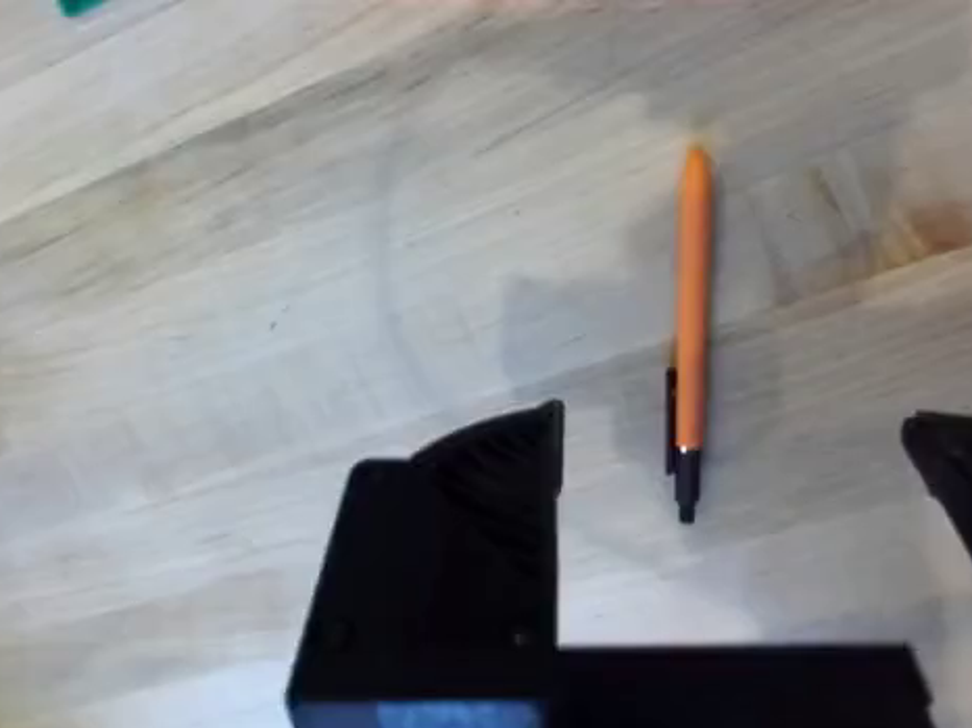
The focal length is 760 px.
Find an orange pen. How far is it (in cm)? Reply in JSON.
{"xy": [687, 374], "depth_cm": 29.6}
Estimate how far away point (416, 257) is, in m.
0.31
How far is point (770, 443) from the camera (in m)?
0.30
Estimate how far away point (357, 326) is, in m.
0.32
